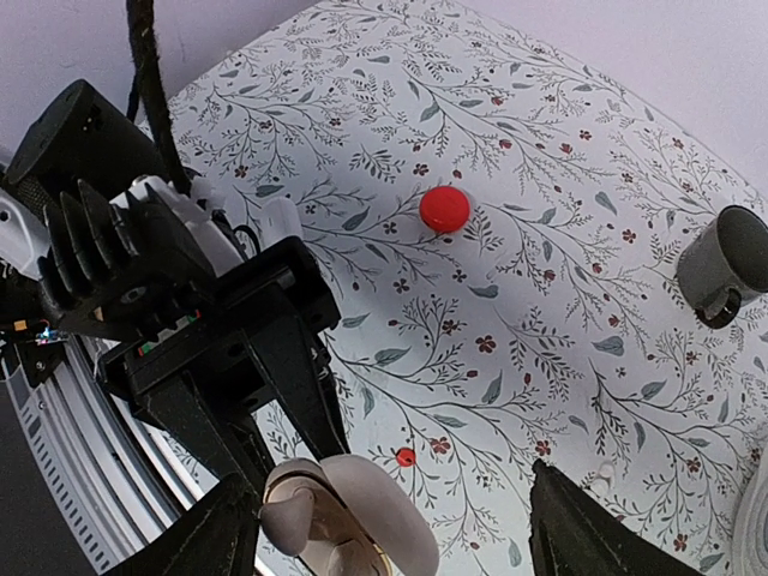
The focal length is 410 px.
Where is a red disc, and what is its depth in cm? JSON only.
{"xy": [444, 209], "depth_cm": 38.3}
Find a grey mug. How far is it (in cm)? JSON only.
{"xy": [724, 267], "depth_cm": 27.1}
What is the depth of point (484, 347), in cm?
34.8
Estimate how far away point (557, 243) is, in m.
0.38
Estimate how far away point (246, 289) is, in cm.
15.1
